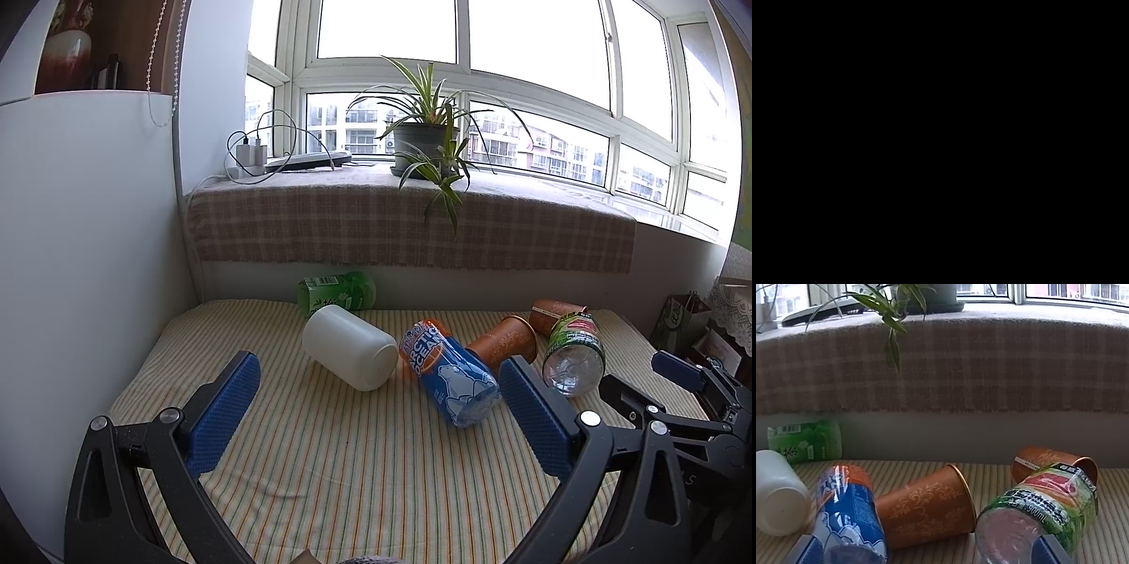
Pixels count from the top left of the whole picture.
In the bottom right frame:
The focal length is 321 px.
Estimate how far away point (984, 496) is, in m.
0.37
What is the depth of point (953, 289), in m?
0.52
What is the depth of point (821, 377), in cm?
46.3
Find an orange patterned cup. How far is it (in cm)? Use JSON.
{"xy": [926, 507], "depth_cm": 27.9}
